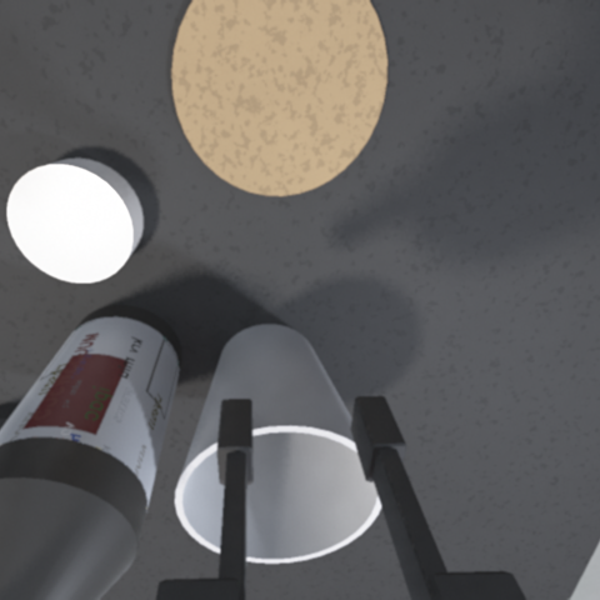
the coaster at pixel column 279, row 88 target offset from the fingertips (cm; positive means right and down and forward): [0, -9, 11]
the cylinder ahead of fingertips along the gripper's axis (cm): 9
claw alignment to the cylinder (cm; count right and down as positive): [-10, -4]
